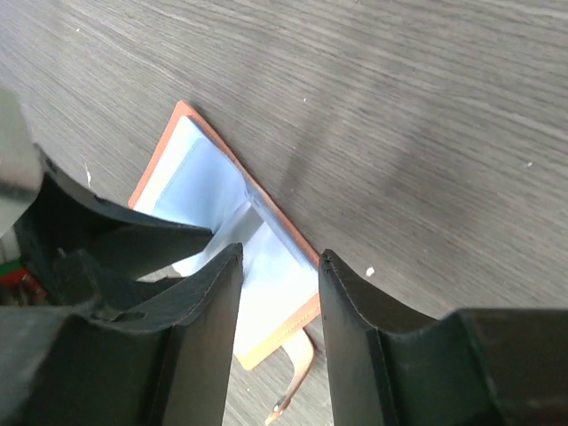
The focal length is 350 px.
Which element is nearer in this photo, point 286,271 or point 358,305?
point 358,305

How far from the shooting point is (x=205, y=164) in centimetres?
22.1

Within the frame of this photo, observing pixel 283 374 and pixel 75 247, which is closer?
pixel 75 247

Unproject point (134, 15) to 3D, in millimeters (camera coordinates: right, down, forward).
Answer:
(-110, -144, 251)

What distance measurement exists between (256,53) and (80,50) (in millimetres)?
197

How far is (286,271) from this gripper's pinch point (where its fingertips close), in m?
0.056

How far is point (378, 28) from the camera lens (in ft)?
0.515

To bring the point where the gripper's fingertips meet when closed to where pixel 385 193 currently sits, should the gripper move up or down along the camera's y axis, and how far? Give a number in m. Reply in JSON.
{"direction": "up", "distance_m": 0.027}

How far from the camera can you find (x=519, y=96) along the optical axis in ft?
0.432

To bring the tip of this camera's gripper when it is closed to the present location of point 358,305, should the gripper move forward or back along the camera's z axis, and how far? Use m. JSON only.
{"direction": "back", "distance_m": 0.066}

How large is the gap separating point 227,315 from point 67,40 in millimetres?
321

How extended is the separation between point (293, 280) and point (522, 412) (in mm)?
174

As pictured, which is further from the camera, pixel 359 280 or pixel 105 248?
pixel 105 248

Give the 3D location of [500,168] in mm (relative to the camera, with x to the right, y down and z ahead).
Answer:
(86, -18, 139)

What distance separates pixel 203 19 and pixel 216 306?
0.628 ft

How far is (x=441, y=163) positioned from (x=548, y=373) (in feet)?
0.436

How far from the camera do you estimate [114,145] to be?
0.290 meters

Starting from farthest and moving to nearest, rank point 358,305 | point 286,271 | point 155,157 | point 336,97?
1. point 155,157
2. point 286,271
3. point 336,97
4. point 358,305

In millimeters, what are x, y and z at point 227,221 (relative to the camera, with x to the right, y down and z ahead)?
(-36, 6, 219)

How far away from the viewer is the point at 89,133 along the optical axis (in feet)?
1.018

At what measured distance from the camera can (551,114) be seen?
12.7cm

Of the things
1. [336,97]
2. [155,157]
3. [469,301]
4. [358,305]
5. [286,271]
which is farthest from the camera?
[155,157]

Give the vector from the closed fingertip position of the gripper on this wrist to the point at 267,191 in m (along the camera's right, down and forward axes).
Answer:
(-0.008, -0.031, 0.057)

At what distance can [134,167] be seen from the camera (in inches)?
10.98

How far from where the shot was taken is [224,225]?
221 millimetres

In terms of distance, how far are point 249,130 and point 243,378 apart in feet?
0.561

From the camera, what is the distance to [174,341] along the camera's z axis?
6.0cm
